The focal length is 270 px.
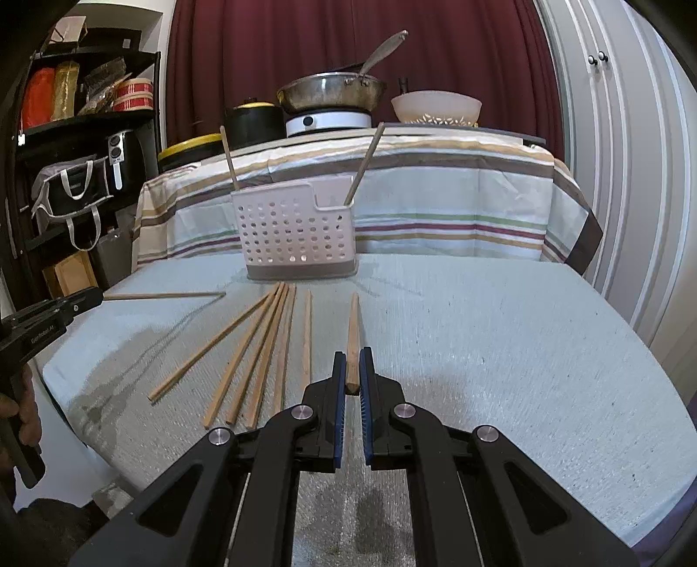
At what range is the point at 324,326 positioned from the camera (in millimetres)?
292

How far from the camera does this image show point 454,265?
0.416m

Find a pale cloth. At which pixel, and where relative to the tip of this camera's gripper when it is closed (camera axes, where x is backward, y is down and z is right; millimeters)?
[501, 349], offset (-100, 18, 147)

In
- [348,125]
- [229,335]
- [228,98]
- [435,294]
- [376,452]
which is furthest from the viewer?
[228,98]

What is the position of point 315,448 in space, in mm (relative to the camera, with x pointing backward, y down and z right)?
(-68, 45, -10)

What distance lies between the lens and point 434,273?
1.287ft

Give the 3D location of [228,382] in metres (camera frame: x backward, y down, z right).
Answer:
(-0.216, 0.081, -0.111)

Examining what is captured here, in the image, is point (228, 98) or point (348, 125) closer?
point (348, 125)

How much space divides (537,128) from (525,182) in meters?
0.510

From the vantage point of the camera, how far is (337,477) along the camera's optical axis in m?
0.139

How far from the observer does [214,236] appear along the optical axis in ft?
2.190

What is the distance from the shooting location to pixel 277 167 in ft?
1.784

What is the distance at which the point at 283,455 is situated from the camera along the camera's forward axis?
6.0 centimetres

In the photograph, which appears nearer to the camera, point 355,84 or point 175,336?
point 175,336

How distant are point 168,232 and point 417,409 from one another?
2.966 ft

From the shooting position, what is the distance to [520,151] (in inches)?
16.05

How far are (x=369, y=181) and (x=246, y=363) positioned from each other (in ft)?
1.406

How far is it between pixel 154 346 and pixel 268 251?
0.226 m
